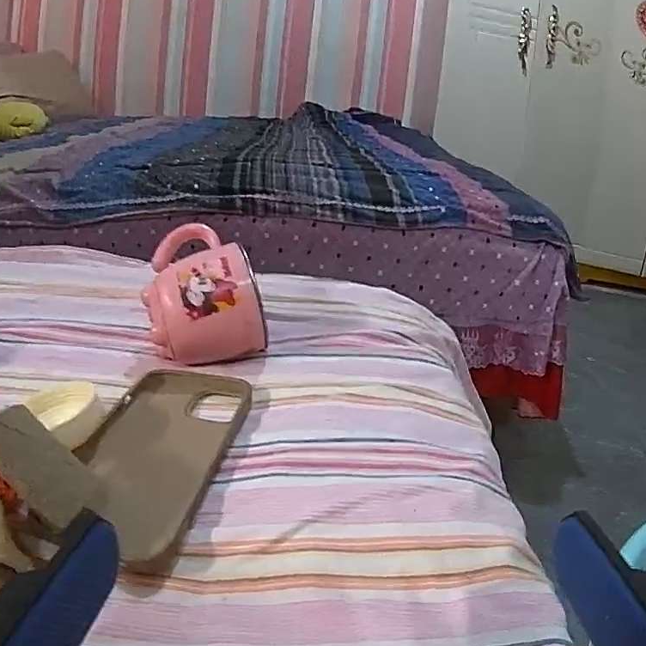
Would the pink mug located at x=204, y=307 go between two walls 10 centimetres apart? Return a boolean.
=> true
